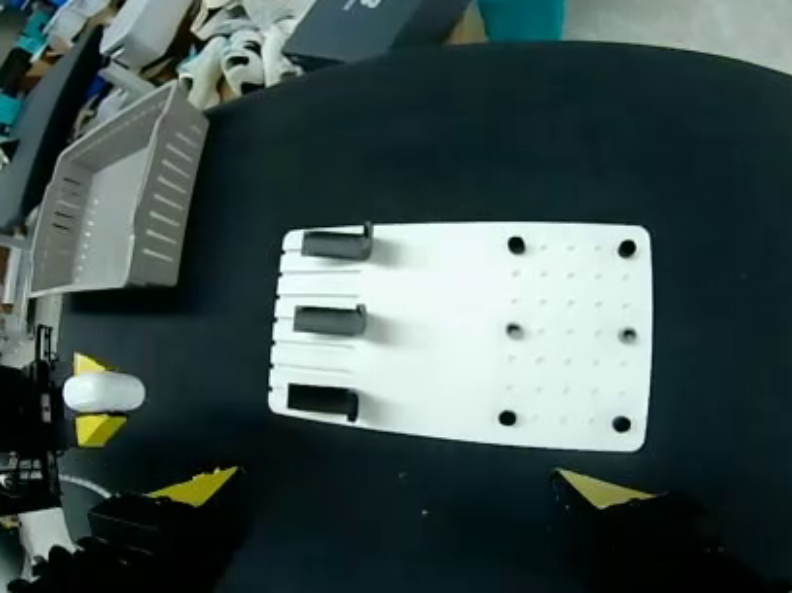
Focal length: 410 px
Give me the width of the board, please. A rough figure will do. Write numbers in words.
sixteen centimetres
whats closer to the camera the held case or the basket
the held case
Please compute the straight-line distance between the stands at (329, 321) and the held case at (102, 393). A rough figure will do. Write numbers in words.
seventeen centimetres
